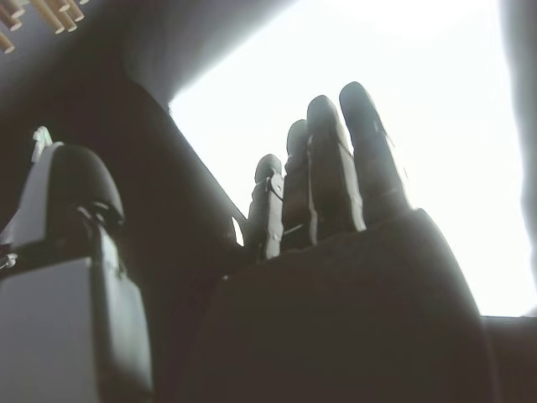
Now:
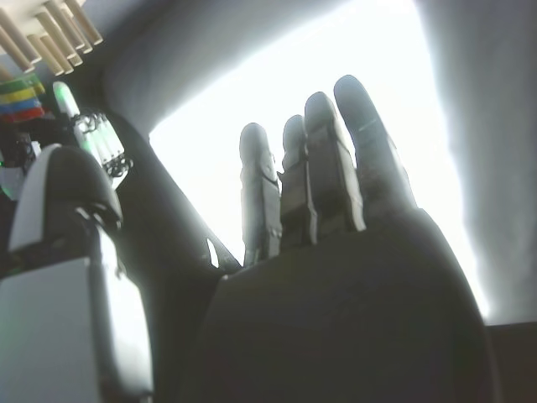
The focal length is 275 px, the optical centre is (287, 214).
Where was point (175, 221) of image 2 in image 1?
[198, 197]
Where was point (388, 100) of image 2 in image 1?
[441, 54]
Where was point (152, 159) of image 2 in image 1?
[172, 132]
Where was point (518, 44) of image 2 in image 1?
out of view
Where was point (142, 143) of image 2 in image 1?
[161, 113]
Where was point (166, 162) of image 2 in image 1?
[187, 135]
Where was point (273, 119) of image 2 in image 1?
[300, 82]
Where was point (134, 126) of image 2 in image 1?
[152, 94]
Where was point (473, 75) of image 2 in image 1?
out of view
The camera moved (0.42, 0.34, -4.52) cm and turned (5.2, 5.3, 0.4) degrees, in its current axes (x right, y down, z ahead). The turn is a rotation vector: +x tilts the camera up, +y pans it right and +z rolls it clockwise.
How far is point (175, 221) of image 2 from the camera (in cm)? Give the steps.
Match in image 1: (198, 197)
Lens distortion: small
Corrected for the turn = (198, 197) rotated by (-5.2, -5.3, -0.4) degrees = (169, 223)
Disparity in x = 169 - 175 = -6 px, too small to triangulate
Depth ~ 68.2 cm
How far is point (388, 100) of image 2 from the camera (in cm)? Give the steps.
Match in image 1: (441, 54)
Lens distortion: small
Corrected for the turn = (441, 54) rotated by (-5.2, -5.3, -0.4) degrees = (402, 91)
Disparity in x = 402 - 388 = 14 px
Pixels from centre = 402 - 287 = 115 px
Depth = (focal length * move right - pixels from centre * move ahead) / disparity = (275 * 0.42 - 115 * (-4.52)) / 14 = (115.5 - (-519.8)) / 14 = 635.3 / 14 = 45.4 cm
